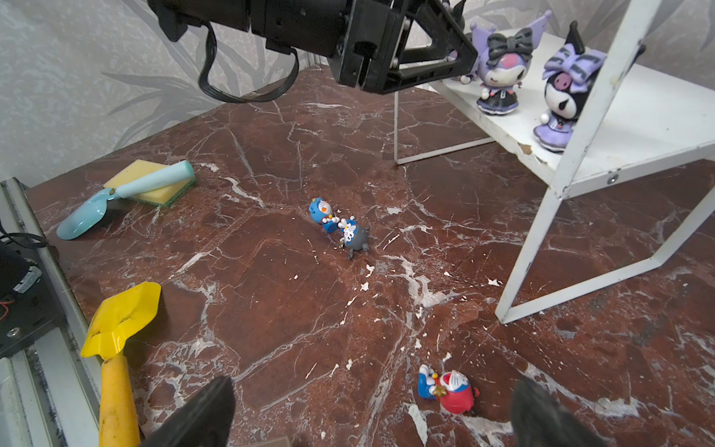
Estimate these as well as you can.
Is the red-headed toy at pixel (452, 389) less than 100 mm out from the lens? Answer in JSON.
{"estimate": false}
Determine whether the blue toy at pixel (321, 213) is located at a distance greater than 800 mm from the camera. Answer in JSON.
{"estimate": false}
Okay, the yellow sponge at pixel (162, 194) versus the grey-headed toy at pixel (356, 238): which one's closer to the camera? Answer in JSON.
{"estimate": "grey-headed toy"}
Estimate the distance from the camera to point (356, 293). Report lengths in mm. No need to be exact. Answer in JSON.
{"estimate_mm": 330}
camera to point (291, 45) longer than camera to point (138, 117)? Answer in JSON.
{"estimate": false}
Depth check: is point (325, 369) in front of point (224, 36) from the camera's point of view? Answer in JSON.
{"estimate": true}
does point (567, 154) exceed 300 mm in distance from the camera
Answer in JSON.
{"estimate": false}
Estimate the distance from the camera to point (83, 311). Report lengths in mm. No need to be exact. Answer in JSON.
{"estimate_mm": 348}
